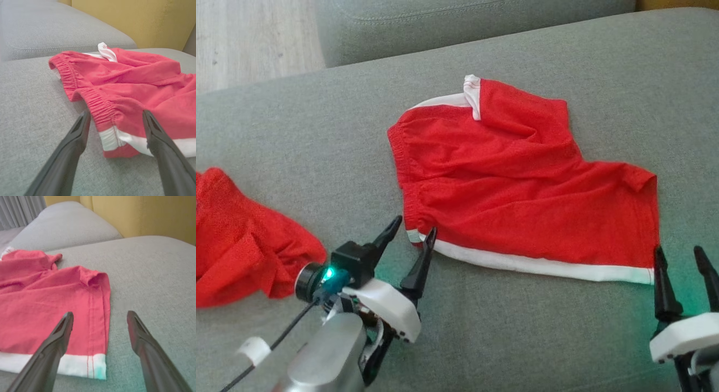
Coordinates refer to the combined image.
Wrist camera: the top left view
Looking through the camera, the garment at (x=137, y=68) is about 200 mm away.
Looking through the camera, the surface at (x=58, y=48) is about 476 mm away.
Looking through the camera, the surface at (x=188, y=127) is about 135 mm away.
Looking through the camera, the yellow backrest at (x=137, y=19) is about 665 mm away.
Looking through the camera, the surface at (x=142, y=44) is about 675 mm away.
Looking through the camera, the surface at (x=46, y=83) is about 215 mm away.
